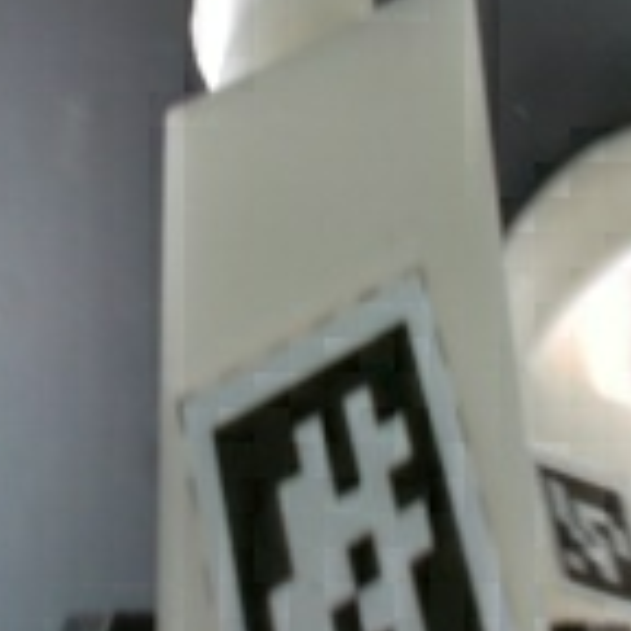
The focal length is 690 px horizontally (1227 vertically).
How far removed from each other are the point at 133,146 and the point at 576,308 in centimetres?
12.3

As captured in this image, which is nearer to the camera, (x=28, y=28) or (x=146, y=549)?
(x=28, y=28)

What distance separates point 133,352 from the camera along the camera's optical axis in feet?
0.681

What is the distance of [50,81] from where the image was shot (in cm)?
18.1

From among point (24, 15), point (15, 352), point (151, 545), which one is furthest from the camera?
point (151, 545)

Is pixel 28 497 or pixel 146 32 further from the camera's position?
pixel 28 497

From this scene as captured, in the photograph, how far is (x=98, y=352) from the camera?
20.7 centimetres

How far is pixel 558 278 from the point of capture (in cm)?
19.1

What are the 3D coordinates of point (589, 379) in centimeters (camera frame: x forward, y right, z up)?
(20.5, 8.0, -1.0)

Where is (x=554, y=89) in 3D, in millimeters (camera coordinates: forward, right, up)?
(186, 64, 34)

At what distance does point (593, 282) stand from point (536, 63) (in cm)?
3.7

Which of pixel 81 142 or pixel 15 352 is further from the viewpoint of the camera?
pixel 15 352

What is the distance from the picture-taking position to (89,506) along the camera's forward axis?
0.226 m

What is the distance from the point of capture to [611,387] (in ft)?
0.683

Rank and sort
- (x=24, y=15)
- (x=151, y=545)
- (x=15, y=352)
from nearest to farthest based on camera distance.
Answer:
(x=24, y=15) < (x=15, y=352) < (x=151, y=545)

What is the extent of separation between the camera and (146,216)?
0.194 metres

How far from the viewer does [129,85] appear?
18.2 centimetres

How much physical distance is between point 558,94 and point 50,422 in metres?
0.159

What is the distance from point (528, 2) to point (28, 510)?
6.91 inches

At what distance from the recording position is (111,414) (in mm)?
215

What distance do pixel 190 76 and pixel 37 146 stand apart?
0.044 m

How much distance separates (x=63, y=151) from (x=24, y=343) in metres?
0.040

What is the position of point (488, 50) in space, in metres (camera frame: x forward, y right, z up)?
(0.182, 0.045, 0.039)
